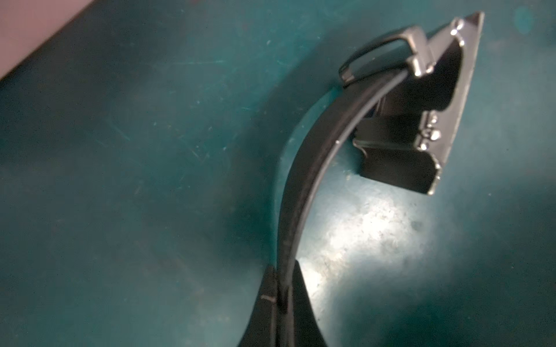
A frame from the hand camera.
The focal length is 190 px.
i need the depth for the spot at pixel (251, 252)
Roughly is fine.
0.11 m

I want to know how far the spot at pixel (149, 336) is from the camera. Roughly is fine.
0.11 m

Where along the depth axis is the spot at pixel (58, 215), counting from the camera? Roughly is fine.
0.10 m

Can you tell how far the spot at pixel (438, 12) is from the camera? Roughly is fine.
0.11 m

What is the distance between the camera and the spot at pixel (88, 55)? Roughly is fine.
0.10 m

